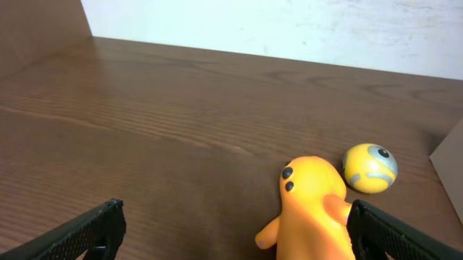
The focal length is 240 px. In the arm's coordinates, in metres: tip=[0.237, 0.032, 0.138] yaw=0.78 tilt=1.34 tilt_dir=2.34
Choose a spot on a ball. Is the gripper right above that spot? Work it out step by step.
Ball: pixel (369, 167)
Spot straight below the gripper: below the image
Gap right in the image: about 0.152 m
Gap up in the image: about 0.120 m
Image right, in the arm's axes = (cos(yaw), sin(yaw)) = (cos(0.78), sin(0.78)) = (0.711, 0.703)
Image up, in the arm's axes = (-sin(yaw), cos(yaw)) = (-0.703, 0.711)
Move = gap right * image right + gap up * image up = 0.152 * (0.711, 0.703) + 0.120 * (-0.703, 0.711) = (0.024, 0.192) m
New position = tip + move = (0.237, 0.032) + (0.024, 0.192) = (0.261, 0.224) m
Length of the move = sqrt(0.024^2 + 0.192^2) = 0.193 m
Lined up (within 0.02 m)? 0.193 >= 0.02, so no
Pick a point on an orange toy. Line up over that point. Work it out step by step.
Orange toy: pixel (311, 210)
Spot straight below the gripper: below the image
Gap right in the image: about 0.070 m
Gap up in the image: about 0.058 m
Image right, in the arm's axes = (cos(yaw), sin(yaw)) = (cos(0.78), sin(0.78)) = (0.711, 0.703)
Image up, in the arm's axes = (-sin(yaw), cos(yaw)) = (-0.703, 0.711)
Move = gap right * image right + gap up * image up = 0.070 * (0.711, 0.703) + 0.058 * (-0.703, 0.711) = (0.009, 0.090) m
New position = tip + move = (0.237, 0.032) + (0.009, 0.090) = (0.246, 0.122) m
Length of the move = sqrt(0.009^2 + 0.090^2) = 0.090 m
Lined up before the move (within 0.02 m)? 0.090 >= 0.02, so no
